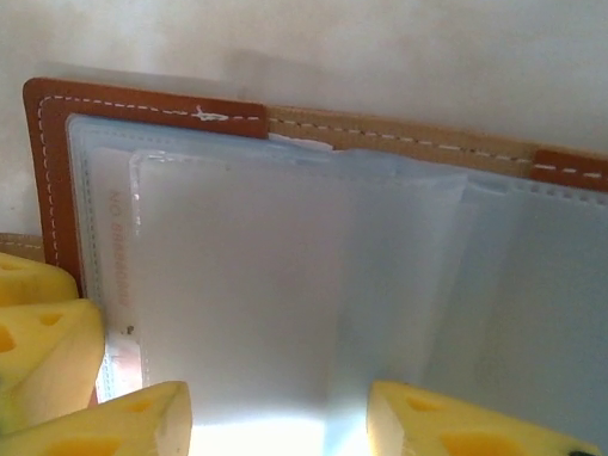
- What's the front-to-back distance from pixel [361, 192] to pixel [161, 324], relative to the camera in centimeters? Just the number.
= 2.2
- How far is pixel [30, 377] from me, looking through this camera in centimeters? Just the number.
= 7.5
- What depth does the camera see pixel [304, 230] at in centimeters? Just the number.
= 8.5
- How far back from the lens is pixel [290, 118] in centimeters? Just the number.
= 8.5
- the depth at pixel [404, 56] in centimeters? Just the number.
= 7.8
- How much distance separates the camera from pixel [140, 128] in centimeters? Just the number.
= 9.1
